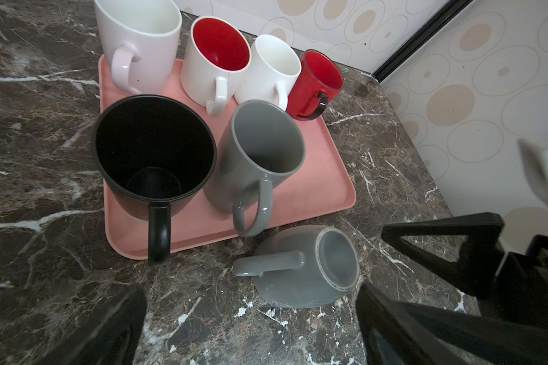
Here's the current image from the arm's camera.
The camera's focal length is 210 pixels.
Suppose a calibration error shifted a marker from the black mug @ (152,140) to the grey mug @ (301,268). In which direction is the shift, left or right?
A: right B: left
A

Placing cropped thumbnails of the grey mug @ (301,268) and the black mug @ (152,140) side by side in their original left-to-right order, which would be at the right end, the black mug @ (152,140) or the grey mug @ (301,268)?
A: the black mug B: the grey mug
B

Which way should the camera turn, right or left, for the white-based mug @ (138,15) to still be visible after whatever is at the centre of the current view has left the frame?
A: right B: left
B

